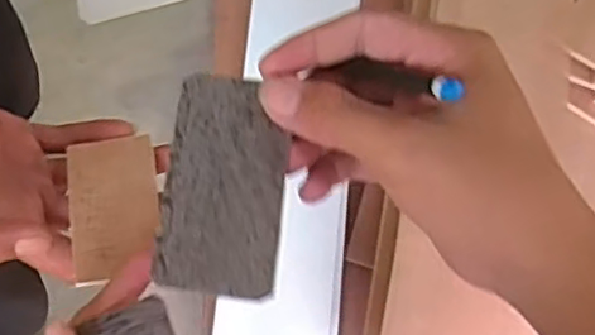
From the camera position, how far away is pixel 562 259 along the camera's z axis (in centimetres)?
28.9

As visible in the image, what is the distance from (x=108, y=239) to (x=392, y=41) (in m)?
0.155

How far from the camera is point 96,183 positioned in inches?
14.60

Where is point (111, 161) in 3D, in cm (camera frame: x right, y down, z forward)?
(-9.5, -0.4, 37.9)

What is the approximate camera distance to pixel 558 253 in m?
0.289

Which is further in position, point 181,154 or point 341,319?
point 341,319

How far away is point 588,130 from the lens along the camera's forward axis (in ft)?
5.287

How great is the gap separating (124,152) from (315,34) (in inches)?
4.74

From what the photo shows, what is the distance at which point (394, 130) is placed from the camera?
0.294 meters

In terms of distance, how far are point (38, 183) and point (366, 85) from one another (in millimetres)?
170

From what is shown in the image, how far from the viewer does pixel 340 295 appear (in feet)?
4.602

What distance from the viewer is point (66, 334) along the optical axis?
298mm

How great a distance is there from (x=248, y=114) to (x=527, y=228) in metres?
0.117

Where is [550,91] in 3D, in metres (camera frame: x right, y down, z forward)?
(0.464, -0.139, 1.550)

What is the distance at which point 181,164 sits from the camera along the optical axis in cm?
31.2

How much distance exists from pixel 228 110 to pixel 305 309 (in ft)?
3.436

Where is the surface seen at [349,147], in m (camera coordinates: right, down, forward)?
(0.019, -0.008, 0.305)

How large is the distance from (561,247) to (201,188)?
0.135 meters

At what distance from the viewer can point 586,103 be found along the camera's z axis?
163.1 cm
